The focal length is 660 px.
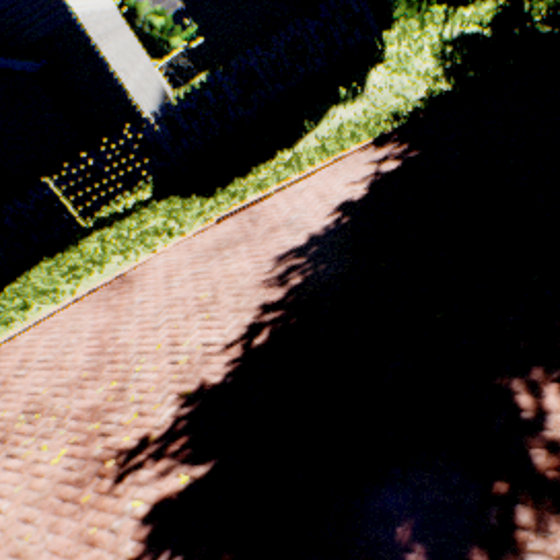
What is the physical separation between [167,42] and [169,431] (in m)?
38.9

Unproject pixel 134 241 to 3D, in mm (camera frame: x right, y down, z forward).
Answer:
(-2734, -626, 13352)

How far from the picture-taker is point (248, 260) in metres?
9.70

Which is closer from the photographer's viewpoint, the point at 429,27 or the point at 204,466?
the point at 204,466

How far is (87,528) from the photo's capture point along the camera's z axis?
5.87 metres

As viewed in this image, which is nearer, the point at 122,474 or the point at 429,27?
the point at 122,474

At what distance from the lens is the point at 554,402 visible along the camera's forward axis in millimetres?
4437

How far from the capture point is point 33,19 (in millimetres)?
17319

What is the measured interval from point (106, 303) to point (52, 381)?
2.06 m

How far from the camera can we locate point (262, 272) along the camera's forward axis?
29.7 ft

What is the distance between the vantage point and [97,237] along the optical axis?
14.8m

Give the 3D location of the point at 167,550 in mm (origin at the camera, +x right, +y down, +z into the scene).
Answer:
(-866, 2131, 5027)

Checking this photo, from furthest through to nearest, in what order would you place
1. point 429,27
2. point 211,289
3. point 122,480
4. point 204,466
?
point 429,27, point 211,289, point 122,480, point 204,466

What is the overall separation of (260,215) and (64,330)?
12.0 ft

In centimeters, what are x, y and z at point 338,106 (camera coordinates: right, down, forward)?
(132, -357, 1450)

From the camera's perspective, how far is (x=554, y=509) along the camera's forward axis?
3.67m

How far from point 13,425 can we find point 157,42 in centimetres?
3592

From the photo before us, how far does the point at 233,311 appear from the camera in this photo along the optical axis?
8369 millimetres

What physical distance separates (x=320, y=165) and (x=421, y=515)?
8.55m

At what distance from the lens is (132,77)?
66.4 feet

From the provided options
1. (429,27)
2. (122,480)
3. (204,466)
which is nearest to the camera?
(204,466)

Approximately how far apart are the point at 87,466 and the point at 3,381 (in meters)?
4.21
